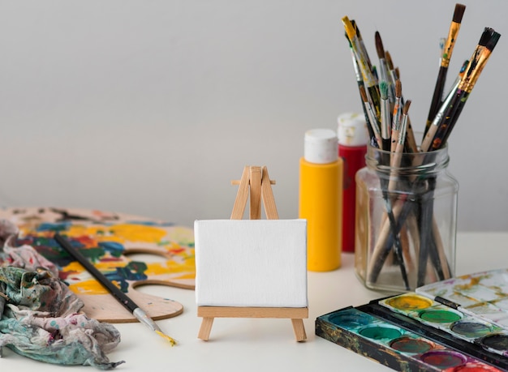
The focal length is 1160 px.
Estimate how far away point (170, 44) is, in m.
1.496
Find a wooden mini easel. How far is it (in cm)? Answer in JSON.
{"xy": [238, 211], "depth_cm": 101.4}
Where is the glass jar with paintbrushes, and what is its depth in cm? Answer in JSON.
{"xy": [405, 220], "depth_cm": 110.0}
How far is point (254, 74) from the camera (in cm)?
149.6
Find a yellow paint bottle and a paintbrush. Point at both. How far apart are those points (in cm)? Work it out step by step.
Yellow paint bottle: pixel (321, 198), depth ≈ 116.4 cm
Paintbrush: pixel (445, 63), depth ≈ 108.4 cm
Gap in the image plane ≈ 16.9 cm
Depth gap = 116.4 − 108.4 = 8.0 cm
Distance = √(gap in the image plane² + depth gap²) = √(16.9² + 8.0²) = 18.7 cm
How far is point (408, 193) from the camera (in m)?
1.099
